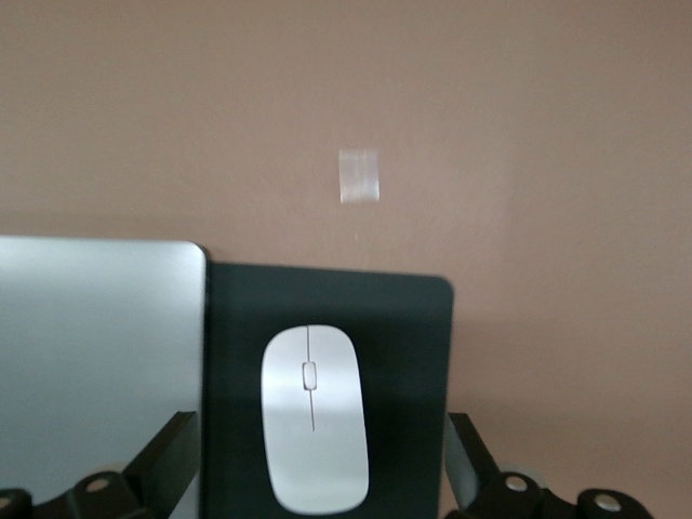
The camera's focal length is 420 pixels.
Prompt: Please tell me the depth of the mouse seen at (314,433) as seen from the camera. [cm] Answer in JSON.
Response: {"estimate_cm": 23.4}

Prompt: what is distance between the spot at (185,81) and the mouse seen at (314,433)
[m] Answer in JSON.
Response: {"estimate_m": 0.223}

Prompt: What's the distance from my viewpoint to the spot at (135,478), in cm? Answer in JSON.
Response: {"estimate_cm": 11.3}

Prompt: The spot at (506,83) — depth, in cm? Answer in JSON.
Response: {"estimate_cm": 25.3}

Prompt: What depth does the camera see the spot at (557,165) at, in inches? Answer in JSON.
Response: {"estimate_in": 10.0}

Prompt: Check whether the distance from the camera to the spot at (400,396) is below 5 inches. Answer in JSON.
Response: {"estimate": false}

